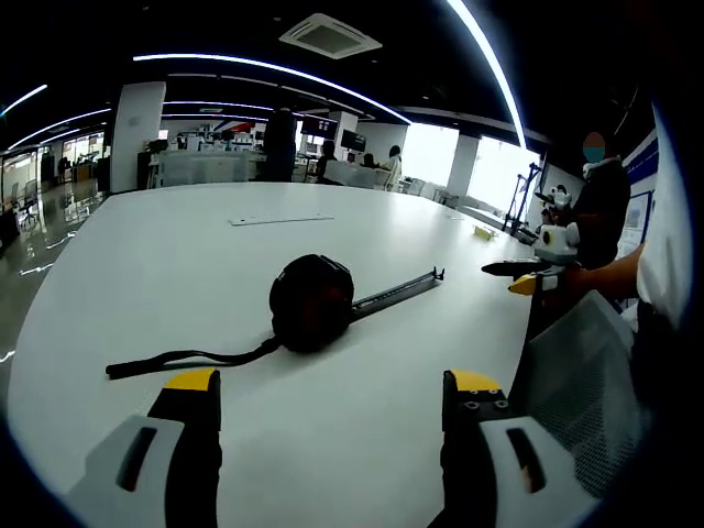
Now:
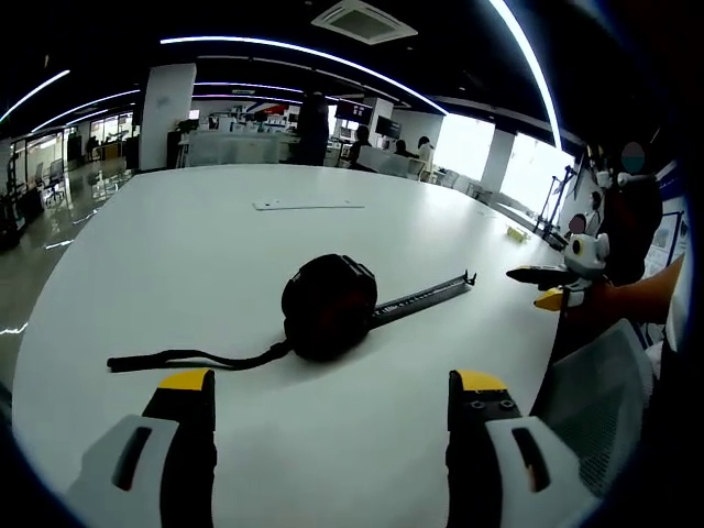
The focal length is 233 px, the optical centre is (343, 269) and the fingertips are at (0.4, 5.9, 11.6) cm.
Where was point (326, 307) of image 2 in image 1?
[310, 299]
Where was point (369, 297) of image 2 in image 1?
[346, 292]
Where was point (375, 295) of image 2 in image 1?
[352, 290]
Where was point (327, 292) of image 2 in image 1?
[310, 286]
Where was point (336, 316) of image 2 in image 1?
[319, 308]
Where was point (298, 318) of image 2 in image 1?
[285, 314]
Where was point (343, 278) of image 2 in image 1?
[323, 274]
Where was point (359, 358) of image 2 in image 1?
[342, 348]
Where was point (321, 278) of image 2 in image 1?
[304, 275]
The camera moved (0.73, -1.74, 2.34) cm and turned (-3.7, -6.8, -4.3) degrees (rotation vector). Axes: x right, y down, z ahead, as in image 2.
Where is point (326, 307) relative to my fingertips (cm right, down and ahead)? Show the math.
Same point in image 1: (310, 299)
Lens distortion: small
Without the rotation = (310, 299) rotated by (3.7, 6.8, 4.3) degrees = (336, 282)
Shift in y = 282 − 307 = -25 px
Pixels from centre = 282 − 269 = 13 px
Depth = (focal length × move down − pixels from centre × move ahead) / shift = (233 × (-1.74) − 13 × 2.34) / (-25) = (-405.42 − 30.42) / (-25) = -435.84 / (-25) = 17.4 cm
Right of the camera = (x − centre x) × depth / focal length = (326 − 343) × 17.4 / 233 = -1.3 cm
Down from the camera = (y − centre y) × depth / focal length = (307 − 269) × 17.4 / 233 = 2.8 cm
From the fingertips = (right, down, depth) − fingertips = (-1.3, 2.8, 17.4) − (0.4, 5.9, 11.6) = (-1.7, -3.1, 5.8) cm
Between the fingers? no
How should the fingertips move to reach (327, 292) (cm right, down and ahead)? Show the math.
Same point in image 1: (310, 286)
Lens distortion: small
Without the rotation = (310, 286) rotated by (3.7, 6.8, 4.3) degrees = (337, 269)
Shift in y = 269 − 292 = -23 px
Pixels from centre = 269 − 269 = 0 px
Depth = (focal length × move down − pixels from centre × move ahead) / shift = (233 × (-1.74) − 0 × 2.34) / (-23) = (-405.42 − 0) / (-23) = -405.42 / (-23) = 17.6 cm
Right of the camera = (x − centre x) × depth / focal length = (327 − 343) × 17.6 / 233 = -1.2 cm
Down from the camera = (y − centre y) × depth / focal length = (292 − 269) × 17.6 / 233 = 1.7 cm
From the fingertips = (right, down, depth) − fingertips = (-1.2, 1.7, 17.6) − (0.4, 5.9, 11.6) = (-1.6, -4.2, 6.0) cm
Between the fingers? no
